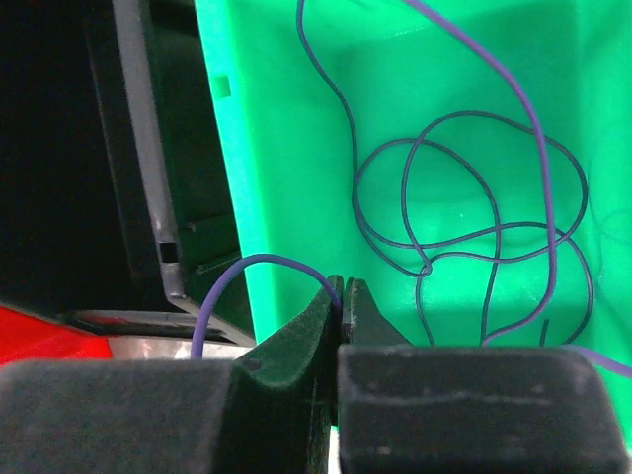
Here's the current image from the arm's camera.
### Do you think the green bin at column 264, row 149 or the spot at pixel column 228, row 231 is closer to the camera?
green bin at column 264, row 149

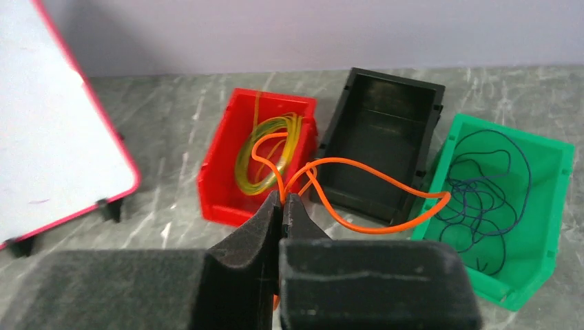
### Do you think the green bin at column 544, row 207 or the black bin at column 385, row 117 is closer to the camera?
green bin

